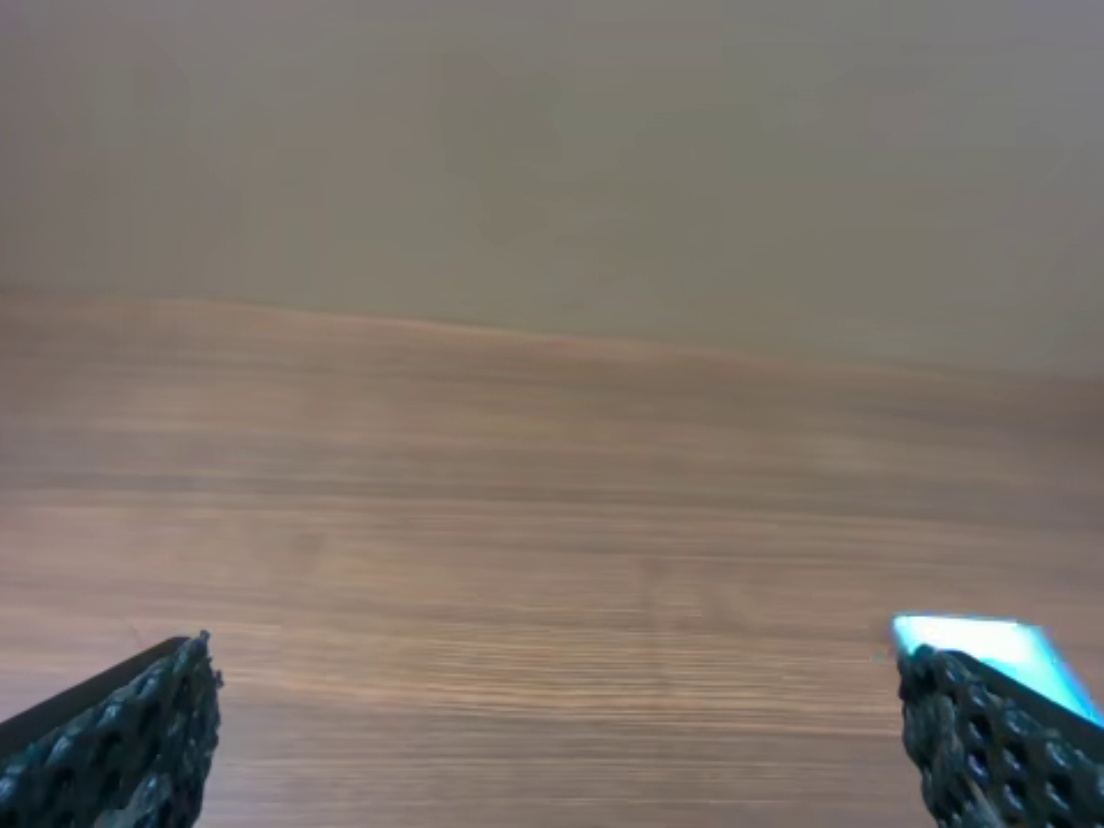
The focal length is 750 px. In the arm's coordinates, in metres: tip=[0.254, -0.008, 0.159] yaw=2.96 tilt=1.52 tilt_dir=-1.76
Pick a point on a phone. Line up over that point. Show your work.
Phone: pixel (1001, 642)
Going straight down, the gripper lands: below the picture
Offset right in the picture ≈ 0.226 m
Offset up in the picture ≈ 0.190 m
Picture right, in the arm's axes = (cos(yaw), sin(yaw)) = (cos(2.96), sin(2.96)) = (-0.984, 0.181)
Picture up, in the arm's axes = (-sin(yaw), cos(yaw)) = (-0.181, -0.984)
Move = offset right * picture right + offset up * picture up = 0.226 * (-0.984, 0.181) + 0.190 * (-0.181, -0.984) = (-0.257, -0.146) m
Target = tip + move = (0.254, -0.008) + (-0.257, -0.146) = (-0.003, -0.154) m
Distance to move = sqrt((-0.257)^2 + (-0.146)^2) = 0.296 m
Lined up before moving (within 0.02 m)? 0.296 >= 0.02, so no
